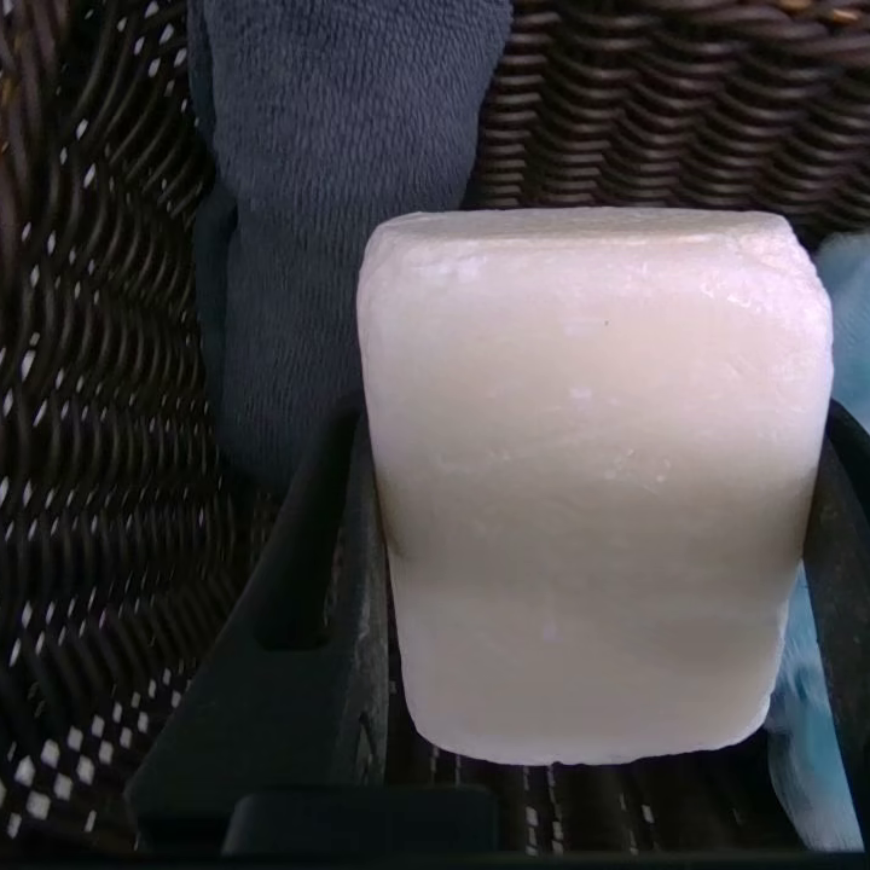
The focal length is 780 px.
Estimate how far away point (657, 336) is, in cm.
9.0
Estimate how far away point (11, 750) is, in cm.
14.0
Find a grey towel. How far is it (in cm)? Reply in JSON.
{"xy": [338, 82], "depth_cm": 14.3}
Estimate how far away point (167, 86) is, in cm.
16.6
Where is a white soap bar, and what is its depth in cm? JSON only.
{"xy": [597, 340], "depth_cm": 9.0}
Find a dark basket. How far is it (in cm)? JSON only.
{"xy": [59, 529], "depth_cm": 15.6}
